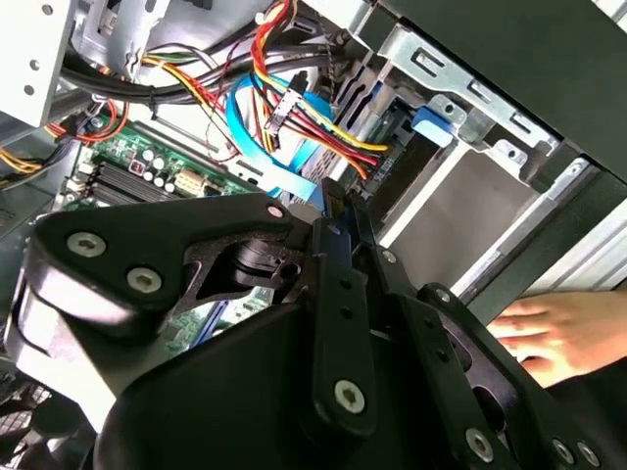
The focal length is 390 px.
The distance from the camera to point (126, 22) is 22.4cm.
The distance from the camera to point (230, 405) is 6.2cm.
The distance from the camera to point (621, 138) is 14.9cm.
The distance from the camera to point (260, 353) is 7.4cm.
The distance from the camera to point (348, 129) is 20.6cm.
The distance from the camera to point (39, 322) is 7.0cm.
